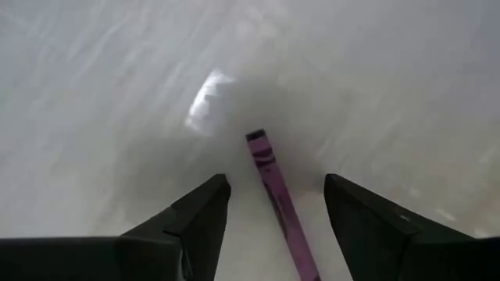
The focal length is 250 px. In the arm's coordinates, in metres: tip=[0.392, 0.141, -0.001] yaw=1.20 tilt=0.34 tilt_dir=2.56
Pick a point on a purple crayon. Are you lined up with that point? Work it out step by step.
Purple crayon: pixel (273, 183)
Where the gripper would land: (275, 187)
Gap right in the picture ≈ -0.002 m
Gap up in the picture ≈ 0.002 m
Picture right, in the arm's axes = (cos(yaw), sin(yaw)) = (cos(1.20), sin(1.20)) = (0.362, 0.932)
Picture up, in the arm's axes = (-sin(yaw), cos(yaw)) = (-0.932, 0.362)
Move = gap right · picture right + gap up · picture up = -0.002 · (0.362, 0.932) + 0.002 · (-0.932, 0.362) = (-0.003, -0.001) m
New position = tip + move = (0.392, 0.141) + (-0.003, -0.001) = (0.389, 0.140) m
Length of the move = √((-0.003)² + (-0.001)²) = 0.003 m
Lined up (within 0.02 m)? 0.003 < 0.02, so yes
